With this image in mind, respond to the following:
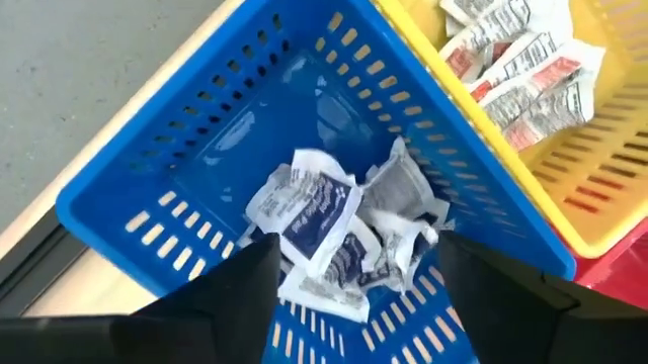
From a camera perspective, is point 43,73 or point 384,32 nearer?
point 384,32

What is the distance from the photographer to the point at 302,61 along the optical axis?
14.4 cm

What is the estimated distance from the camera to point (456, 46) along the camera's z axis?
140 mm

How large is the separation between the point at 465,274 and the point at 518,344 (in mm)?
22

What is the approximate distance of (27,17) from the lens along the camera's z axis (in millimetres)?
131

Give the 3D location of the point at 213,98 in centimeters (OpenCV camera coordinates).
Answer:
(-4.1, -3.1, 11.9)

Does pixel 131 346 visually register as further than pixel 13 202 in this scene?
No

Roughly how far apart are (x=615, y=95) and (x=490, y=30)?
0.273 feet

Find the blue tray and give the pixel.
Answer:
[192, 142]

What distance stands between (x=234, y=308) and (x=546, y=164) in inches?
6.51

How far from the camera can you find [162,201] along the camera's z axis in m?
0.13

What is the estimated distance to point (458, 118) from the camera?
0.10 meters

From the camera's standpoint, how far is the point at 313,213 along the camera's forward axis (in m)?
0.13

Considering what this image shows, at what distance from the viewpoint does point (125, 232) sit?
0.11m

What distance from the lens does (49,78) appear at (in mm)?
136

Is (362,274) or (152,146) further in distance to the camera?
(362,274)

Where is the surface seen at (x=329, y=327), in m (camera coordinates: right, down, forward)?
(0.002, 0.073, 0.168)

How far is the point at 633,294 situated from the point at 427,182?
6.34 inches
